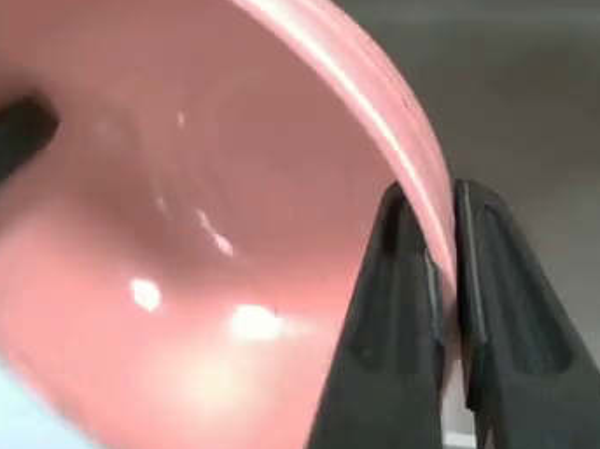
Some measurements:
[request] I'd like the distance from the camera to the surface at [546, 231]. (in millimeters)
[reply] Approximately 429 mm
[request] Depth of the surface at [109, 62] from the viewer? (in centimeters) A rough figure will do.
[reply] Approximately 15 cm
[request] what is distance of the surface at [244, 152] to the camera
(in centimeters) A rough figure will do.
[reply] Approximately 16 cm
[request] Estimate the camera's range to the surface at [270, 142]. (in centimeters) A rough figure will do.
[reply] Approximately 15 cm
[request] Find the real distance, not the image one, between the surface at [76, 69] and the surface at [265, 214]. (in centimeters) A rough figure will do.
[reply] Approximately 6 cm
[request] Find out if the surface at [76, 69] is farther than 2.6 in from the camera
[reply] Yes
